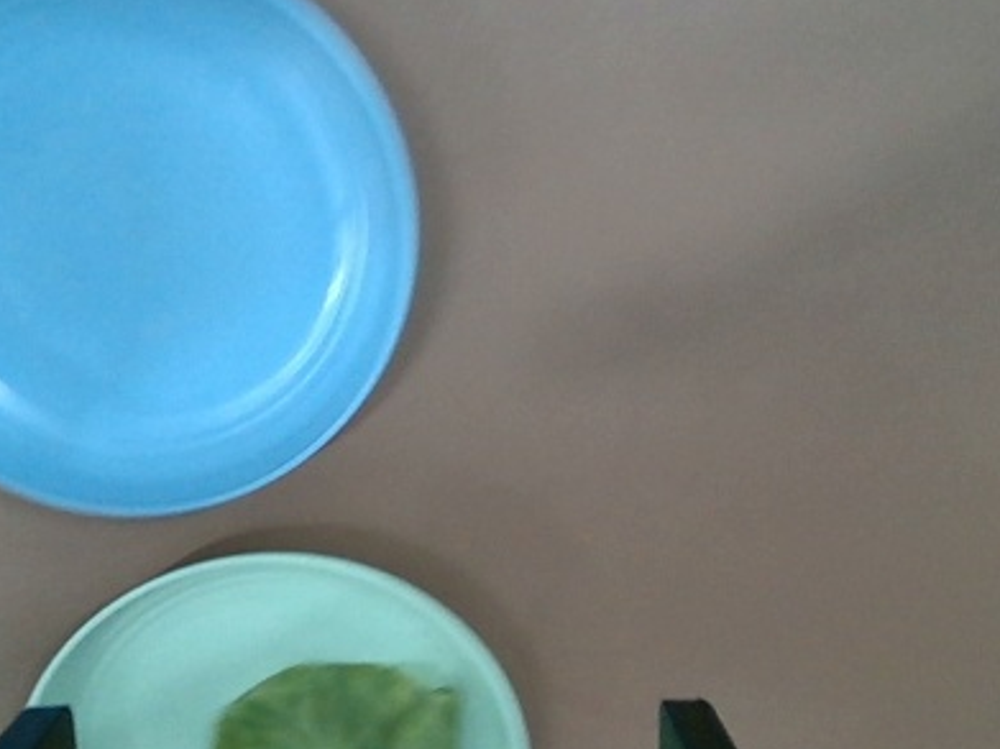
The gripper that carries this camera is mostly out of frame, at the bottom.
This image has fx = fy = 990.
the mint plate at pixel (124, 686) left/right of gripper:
Left.
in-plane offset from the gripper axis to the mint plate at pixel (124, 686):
Left: 4.3 inches, down: 3.7 inches.
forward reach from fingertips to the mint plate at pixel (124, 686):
8.5 inches.
